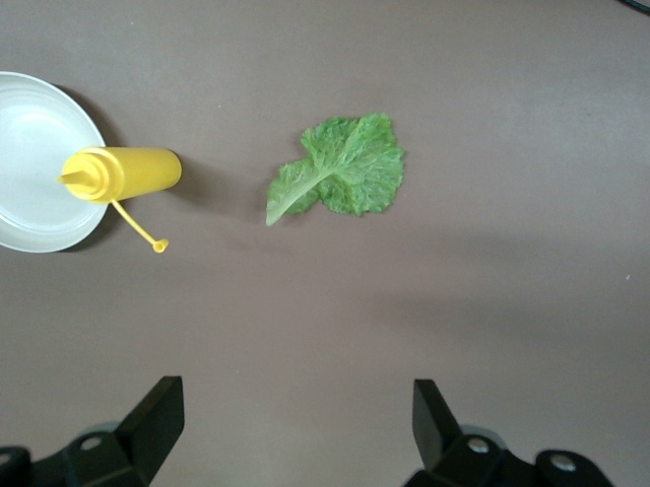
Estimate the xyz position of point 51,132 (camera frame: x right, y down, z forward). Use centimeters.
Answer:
(-31.6, -12.9, 44.5)

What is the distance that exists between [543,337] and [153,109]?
0.554 metres

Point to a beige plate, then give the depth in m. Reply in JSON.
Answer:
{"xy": [30, 203], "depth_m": 0.465}

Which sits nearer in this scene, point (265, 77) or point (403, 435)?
point (265, 77)

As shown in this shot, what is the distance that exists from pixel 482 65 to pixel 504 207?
0.162m

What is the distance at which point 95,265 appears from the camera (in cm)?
49.1

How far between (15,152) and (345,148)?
0.382m

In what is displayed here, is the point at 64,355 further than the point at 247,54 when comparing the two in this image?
Yes

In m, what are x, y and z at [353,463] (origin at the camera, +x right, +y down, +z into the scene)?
(0.038, 0.314, 0.561)

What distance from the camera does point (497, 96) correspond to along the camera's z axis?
43.4 centimetres

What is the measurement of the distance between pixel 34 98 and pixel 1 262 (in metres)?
0.212

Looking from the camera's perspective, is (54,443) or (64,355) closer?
(64,355)

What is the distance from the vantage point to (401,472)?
564 millimetres

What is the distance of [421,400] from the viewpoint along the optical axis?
133 millimetres

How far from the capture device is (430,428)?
12.3 cm

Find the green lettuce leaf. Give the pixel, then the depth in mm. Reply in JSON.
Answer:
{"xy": [339, 167], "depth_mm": 435}

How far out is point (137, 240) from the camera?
48.2 cm

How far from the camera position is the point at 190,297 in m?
0.500

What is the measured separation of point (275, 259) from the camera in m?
0.485

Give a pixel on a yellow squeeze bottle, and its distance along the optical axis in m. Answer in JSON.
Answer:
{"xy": [127, 172], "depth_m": 0.335}
